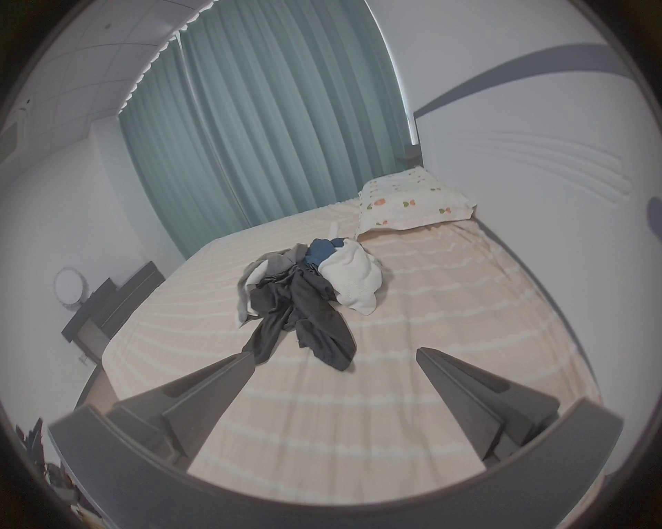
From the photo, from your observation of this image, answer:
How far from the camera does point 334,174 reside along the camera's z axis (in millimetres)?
1433

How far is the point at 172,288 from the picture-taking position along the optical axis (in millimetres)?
936

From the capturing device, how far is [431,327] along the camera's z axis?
30.4cm

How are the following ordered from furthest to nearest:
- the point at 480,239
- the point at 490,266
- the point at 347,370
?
the point at 480,239 > the point at 490,266 > the point at 347,370

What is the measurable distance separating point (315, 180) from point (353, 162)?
36.1cm

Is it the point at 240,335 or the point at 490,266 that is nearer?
the point at 490,266

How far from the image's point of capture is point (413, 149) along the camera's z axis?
104.0cm

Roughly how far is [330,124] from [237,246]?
1.172 meters

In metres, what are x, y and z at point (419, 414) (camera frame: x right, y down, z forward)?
(0.127, 0.215, 0.194)

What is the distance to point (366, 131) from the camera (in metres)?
1.194

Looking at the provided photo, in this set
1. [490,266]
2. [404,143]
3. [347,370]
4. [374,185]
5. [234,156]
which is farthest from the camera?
[234,156]

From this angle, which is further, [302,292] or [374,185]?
[374,185]

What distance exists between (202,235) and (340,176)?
1978mm

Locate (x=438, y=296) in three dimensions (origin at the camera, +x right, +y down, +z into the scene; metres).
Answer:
(0.238, 0.069, 0.354)

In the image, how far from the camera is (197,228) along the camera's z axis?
2049 millimetres

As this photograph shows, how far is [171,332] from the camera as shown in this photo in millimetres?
549

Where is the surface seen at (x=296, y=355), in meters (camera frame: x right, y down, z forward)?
(-0.072, 0.192, 0.350)

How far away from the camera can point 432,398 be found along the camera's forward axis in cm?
20.4

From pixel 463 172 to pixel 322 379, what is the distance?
74.5 centimetres

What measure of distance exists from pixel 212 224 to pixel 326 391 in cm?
236.9

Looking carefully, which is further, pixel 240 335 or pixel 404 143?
pixel 404 143

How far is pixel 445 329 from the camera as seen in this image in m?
0.289

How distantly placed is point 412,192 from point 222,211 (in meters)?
1.999
